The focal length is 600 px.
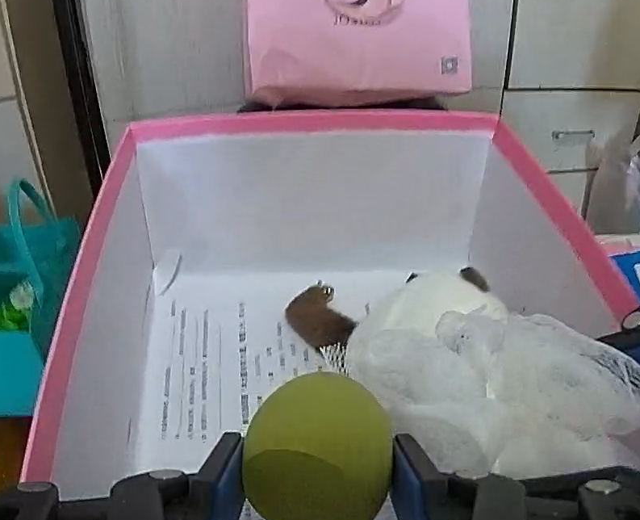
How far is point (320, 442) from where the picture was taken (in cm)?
12.7

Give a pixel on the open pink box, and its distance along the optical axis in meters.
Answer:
(81,294), 0.210 meters

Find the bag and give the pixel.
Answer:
(355, 15)

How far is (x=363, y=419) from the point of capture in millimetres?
134

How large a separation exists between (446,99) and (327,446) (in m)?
0.988

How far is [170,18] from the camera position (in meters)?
0.857

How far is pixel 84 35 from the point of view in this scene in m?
0.863

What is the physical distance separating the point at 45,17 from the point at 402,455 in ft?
3.803

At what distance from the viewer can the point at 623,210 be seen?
3.675 ft

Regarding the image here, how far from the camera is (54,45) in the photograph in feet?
3.461

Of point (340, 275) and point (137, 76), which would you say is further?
point (137, 76)

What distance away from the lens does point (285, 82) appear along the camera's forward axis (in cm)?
79.9

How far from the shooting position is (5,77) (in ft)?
3.111

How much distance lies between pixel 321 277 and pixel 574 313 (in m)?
0.165

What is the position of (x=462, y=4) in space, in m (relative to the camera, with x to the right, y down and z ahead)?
(0.203, -0.369, 0.796)

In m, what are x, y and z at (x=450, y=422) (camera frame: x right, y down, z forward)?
(0.034, 0.042, 0.151)

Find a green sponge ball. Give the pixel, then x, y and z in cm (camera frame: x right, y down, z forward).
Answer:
(316, 459), at (-0.1, 4.3, 12.5)

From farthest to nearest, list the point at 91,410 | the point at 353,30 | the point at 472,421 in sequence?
the point at 353,30
the point at 91,410
the point at 472,421

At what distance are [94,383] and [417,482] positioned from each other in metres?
0.144

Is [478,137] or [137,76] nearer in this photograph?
[478,137]
